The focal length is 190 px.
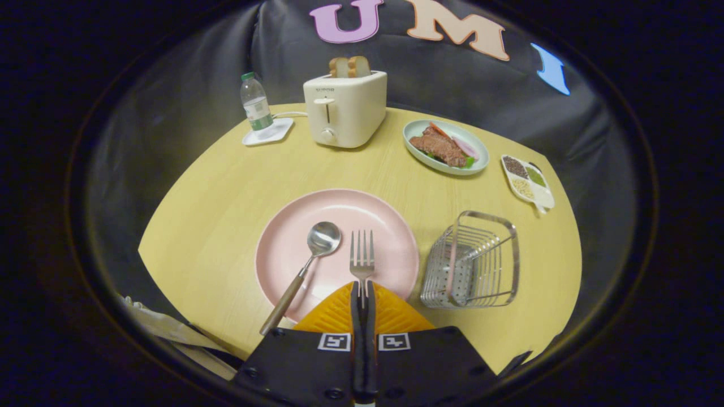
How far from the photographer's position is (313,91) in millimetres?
254

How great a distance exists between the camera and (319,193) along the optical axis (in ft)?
0.879

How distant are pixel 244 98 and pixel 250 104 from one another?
0.028 meters

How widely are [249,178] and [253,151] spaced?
11.8cm

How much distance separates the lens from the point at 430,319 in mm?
187

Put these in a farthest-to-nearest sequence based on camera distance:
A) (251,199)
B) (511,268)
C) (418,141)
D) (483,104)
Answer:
(483,104)
(418,141)
(251,199)
(511,268)

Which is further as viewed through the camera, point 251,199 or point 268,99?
point 268,99

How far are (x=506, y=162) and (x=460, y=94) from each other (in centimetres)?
33.3

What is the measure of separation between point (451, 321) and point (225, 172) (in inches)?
22.04

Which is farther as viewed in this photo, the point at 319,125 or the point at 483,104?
the point at 483,104

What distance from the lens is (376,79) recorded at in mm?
273

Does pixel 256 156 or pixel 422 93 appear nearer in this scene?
pixel 256 156

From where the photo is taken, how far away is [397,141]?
0.389 metres

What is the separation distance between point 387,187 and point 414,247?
13.7 centimetres

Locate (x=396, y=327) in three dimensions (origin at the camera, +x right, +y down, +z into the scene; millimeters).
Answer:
(16, 69, 77)

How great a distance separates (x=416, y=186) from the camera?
1.022ft

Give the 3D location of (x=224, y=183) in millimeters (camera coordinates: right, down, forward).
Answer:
(-326, -72, 330)

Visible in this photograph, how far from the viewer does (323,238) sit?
24.1cm

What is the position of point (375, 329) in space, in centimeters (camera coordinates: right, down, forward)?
(0.5, 6.9, 7.5)

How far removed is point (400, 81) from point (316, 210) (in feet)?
1.906

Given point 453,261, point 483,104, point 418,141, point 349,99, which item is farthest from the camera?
point 483,104

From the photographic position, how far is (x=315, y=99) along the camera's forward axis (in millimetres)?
266

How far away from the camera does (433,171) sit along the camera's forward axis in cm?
33.3
